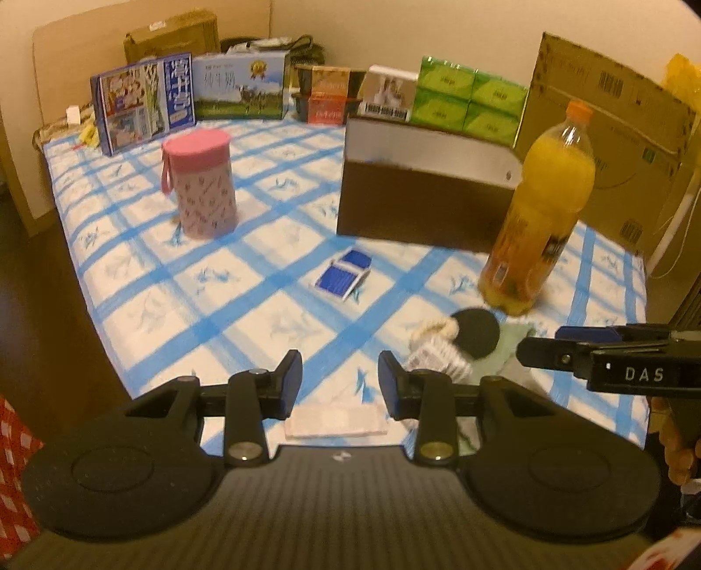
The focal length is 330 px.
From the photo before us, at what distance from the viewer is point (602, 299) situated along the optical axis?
16.83 inches

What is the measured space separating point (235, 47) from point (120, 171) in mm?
1052

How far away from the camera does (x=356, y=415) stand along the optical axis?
0.900 ft

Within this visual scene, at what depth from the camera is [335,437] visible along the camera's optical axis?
0.843 feet

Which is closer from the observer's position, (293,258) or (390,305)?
(390,305)

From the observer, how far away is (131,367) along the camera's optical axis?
27.5 centimetres

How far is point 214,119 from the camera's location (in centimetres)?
83.5

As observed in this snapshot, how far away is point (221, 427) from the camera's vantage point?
240 mm

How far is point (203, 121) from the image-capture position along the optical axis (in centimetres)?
82.7

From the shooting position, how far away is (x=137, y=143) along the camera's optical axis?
0.679 metres

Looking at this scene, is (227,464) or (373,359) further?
(373,359)

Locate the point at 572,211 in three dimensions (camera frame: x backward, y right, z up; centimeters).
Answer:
(-29.0, 25.4, 7.3)

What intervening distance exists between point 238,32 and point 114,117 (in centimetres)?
123.5

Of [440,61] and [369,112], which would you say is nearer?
[440,61]

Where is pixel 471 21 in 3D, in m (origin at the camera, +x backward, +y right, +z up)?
(-0.922, 0.511, 1.013)

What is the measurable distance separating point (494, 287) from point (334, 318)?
20.8cm

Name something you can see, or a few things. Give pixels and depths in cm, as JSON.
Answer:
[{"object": "checked bedsheet", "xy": [228, 307], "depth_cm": 34.8}]

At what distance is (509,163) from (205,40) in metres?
1.383
